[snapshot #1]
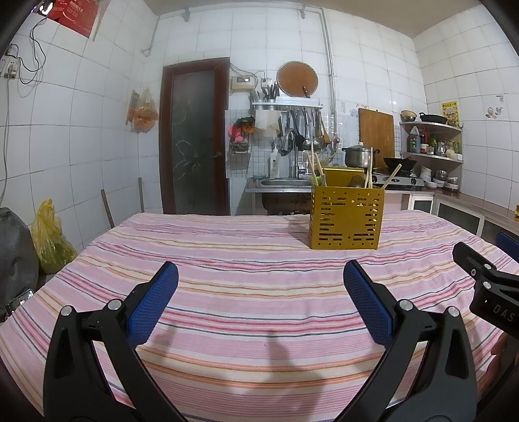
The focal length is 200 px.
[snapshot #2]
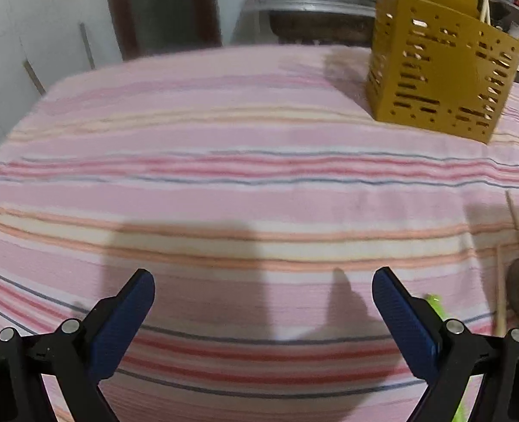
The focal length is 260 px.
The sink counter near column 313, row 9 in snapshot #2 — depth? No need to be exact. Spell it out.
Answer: Seventy-one centimetres.
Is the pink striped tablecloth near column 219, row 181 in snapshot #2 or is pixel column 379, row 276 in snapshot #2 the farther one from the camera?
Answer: The pink striped tablecloth near column 219, row 181 in snapshot #2.
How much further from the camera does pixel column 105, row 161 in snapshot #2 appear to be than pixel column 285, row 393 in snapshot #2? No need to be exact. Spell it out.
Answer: Ten centimetres.
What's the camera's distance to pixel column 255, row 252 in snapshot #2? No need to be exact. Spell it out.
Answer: Fifteen centimetres.
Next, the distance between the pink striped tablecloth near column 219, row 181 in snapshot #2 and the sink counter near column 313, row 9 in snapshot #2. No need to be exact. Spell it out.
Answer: Eighty-eight centimetres.
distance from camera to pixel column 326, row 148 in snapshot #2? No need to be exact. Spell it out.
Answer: Twenty centimetres.
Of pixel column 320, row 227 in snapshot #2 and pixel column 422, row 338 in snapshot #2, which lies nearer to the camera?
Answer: Pixel column 422, row 338 in snapshot #2.
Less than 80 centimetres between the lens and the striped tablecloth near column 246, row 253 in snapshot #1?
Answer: Yep.
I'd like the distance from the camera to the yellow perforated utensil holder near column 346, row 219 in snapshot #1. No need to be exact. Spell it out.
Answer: Thirty-seven centimetres.
